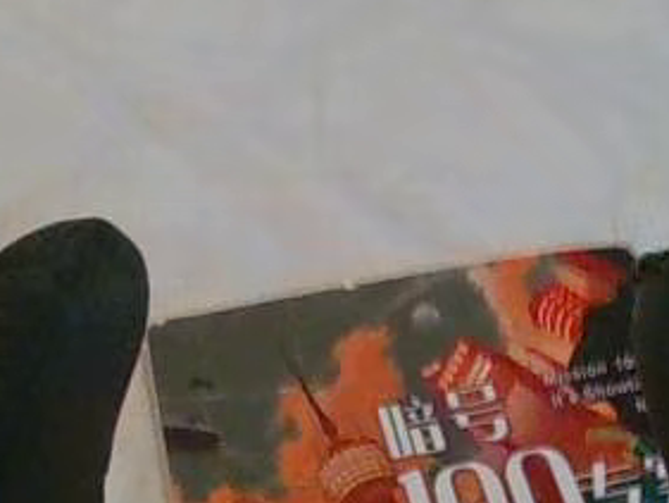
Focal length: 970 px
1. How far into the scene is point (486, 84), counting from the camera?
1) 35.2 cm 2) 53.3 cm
1
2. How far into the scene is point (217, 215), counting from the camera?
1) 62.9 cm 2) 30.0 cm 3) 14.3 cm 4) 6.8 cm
2
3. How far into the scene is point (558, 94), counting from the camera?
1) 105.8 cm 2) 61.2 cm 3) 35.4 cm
3
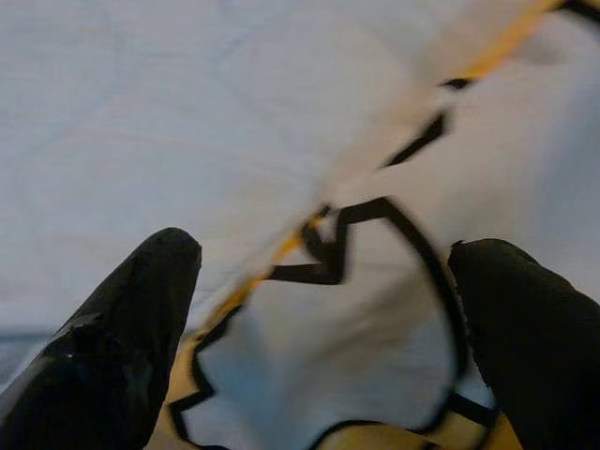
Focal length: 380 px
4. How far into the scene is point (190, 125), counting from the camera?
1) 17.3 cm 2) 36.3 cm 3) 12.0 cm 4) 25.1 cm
1
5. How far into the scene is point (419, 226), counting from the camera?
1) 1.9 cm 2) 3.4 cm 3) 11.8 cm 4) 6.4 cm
3
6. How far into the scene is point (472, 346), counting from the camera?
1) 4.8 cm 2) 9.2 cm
2
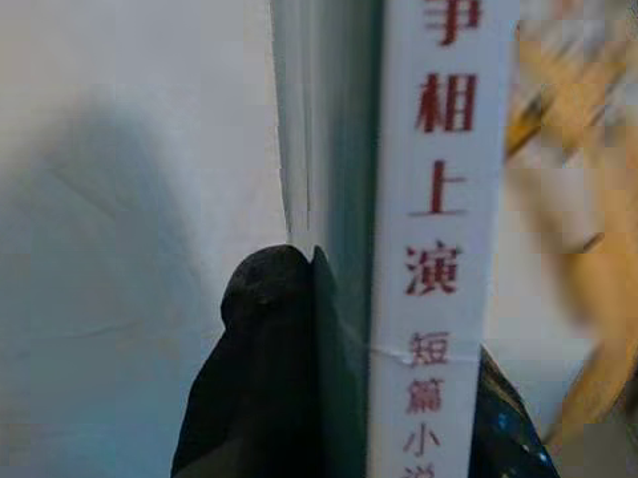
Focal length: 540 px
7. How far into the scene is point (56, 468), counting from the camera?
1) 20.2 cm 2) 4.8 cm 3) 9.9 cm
1
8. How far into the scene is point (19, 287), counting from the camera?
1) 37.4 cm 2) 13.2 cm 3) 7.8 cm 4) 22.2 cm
4
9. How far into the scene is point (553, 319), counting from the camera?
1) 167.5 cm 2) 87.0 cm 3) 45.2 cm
3
